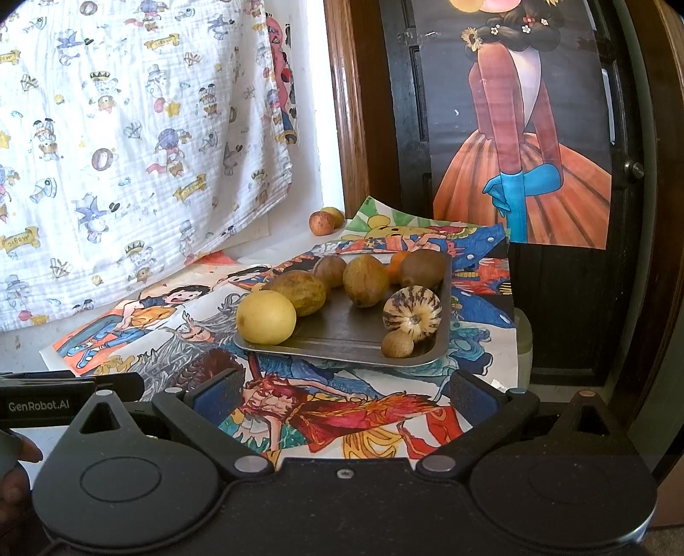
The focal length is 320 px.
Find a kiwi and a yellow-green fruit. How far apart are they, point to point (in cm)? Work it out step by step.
Kiwi: pixel (423, 267), depth ≈ 36.8 cm
Yellow-green fruit: pixel (267, 317), depth ≈ 28.5 cm
Gap in the image plane ≈ 17.1 cm
Depth gap = 36.8 - 28.5 = 8.3 cm
Distance = sqrt(gap in the image plane^2 + depth gap^2) = sqrt(17.1^2 + 8.3^2) = 19.0 cm
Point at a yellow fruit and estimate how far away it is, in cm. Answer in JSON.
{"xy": [333, 211], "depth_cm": 80.6}
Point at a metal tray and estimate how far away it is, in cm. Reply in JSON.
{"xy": [347, 332], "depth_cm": 32.0}
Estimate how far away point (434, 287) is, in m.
0.383
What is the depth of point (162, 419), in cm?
7.2
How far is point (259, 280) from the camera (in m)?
0.480
